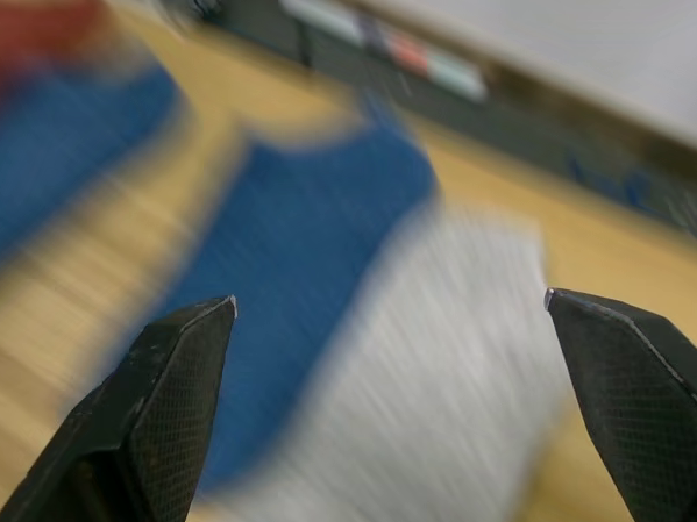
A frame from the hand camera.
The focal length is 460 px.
Kindly provide the distance between the point at (64,183) and the point at (141,273). Report lengths in centimetres. Leave out the unit.
Answer: 6.3
From the camera, how far is the point at (182,317)? Report lengths in centimetres. Leave out the unit.
Answer: 8.4
Where along the depth axis is the point at (507,315), counting from the camera? Report lengths in centimetres. Leave out the unit.
Answer: 18.5
How far into the scene is the point at (293,510), counting from the camera? Report lengths in centimetres. Leave out the unit.
Answer: 16.1
the point at (141,273) vs the point at (157,424), which is further away
Answer: point at (141,273)
